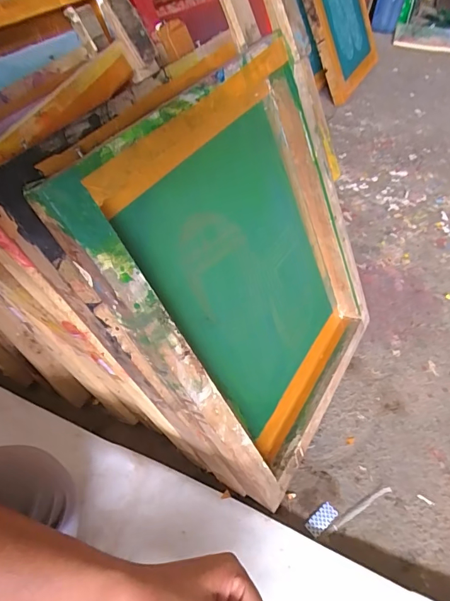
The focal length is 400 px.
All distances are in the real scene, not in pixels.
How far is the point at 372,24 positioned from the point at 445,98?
1.597ft

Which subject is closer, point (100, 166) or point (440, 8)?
point (100, 166)

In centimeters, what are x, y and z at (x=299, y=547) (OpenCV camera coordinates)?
(9.1, 30.2, 48.1)

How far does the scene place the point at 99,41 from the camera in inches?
19.56

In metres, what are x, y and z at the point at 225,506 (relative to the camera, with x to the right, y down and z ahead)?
(0.001, 0.263, 0.502)

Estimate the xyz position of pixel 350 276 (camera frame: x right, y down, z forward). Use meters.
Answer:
(0.198, -0.038, 0.628)

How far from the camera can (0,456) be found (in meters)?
0.44

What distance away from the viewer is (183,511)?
0.50m

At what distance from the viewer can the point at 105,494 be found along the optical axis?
20.13 inches

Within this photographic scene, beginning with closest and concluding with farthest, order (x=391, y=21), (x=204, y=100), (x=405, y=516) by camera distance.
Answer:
(x=204, y=100)
(x=405, y=516)
(x=391, y=21)

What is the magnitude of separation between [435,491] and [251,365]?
0.31m

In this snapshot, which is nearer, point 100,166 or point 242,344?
point 100,166

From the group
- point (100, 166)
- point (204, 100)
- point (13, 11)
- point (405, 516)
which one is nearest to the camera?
point (100, 166)

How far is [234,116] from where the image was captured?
1.428 feet

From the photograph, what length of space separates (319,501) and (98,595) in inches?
12.50

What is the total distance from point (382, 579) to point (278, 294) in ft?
1.21

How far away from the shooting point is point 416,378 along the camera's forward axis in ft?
2.10

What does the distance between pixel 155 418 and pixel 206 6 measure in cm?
72.9

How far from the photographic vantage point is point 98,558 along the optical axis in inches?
13.04

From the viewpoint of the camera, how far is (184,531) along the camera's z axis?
48.5 cm

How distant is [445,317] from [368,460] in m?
0.31

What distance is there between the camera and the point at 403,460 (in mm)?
564
